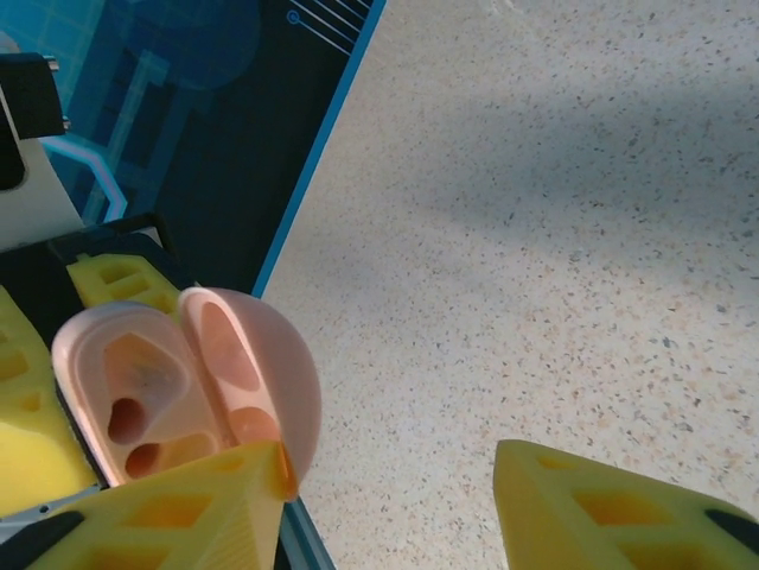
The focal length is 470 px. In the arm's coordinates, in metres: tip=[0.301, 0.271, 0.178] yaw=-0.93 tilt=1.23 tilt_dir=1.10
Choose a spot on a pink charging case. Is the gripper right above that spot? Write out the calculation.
Pink charging case: at (161, 394)
Going straight down, the gripper lands at: (714, 513)
Gap right in the picture ≈ -0.023 m
Gap up in the picture ≈ 0.012 m
Picture right, in the arm's axes = (cos(yaw), sin(yaw)) = (cos(-0.93), sin(-0.93)) = (0.598, -0.802)
Picture up, in the arm's axes = (-sin(yaw), cos(yaw)) = (0.802, 0.598)
Move = gap right * picture right + gap up * picture up = -0.023 * (0.598, -0.802) + 0.012 * (0.802, 0.598) = (-0.004, 0.026) m
Target = tip + move = (0.301, 0.271) + (-0.004, 0.026) = (0.297, 0.297) m
Distance to move = sqrt((-0.004)^2 + 0.026^2) = 0.026 m
Lined up (within 0.02 m)? 0.026 >= 0.02, so no
